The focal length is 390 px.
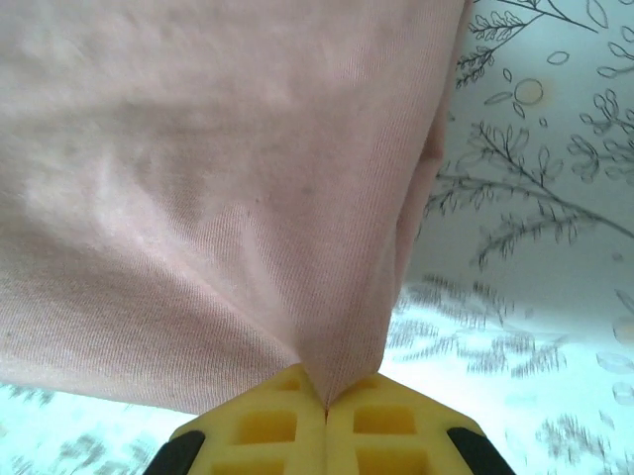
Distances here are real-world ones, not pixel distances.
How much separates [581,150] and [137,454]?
0.235 m

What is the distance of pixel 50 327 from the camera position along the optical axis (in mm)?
129

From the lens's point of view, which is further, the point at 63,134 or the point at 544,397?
the point at 63,134

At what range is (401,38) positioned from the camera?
132 millimetres

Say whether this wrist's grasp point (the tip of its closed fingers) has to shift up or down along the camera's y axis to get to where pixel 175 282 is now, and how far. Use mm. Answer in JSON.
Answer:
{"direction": "up", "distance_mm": 20}

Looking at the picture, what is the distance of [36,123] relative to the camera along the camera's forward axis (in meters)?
0.166

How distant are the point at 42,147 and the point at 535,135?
197 mm

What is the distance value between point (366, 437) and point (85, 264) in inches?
5.02

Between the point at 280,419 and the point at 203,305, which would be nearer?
the point at 280,419

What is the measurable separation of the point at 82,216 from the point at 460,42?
0.519 feet

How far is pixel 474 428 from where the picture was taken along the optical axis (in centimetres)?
6.3

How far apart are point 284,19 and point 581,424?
7.29 inches

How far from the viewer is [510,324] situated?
0.142m

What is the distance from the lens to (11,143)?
167 mm

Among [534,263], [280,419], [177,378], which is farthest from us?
[534,263]

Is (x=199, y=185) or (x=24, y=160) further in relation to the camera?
(x=24, y=160)

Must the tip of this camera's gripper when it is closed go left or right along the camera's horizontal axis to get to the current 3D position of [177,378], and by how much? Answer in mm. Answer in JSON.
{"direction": "left", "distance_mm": 44}

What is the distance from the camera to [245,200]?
132 mm

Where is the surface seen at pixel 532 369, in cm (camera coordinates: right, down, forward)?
(7.8, 4.9, 14.1)

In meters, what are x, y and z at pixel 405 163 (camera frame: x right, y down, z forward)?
(0.025, -0.021, 0.113)

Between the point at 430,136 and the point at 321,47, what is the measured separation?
52 mm

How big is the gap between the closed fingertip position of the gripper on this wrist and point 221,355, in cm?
3.9

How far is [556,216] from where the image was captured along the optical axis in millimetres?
135

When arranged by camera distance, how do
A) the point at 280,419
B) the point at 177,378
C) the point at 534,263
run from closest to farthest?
the point at 280,419 < the point at 177,378 < the point at 534,263

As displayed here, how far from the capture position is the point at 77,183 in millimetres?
156

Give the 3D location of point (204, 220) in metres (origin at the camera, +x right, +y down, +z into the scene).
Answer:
(-0.040, -0.006, 0.133)

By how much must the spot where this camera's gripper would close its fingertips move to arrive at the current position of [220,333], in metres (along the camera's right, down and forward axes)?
(-0.032, -0.005, 0.027)
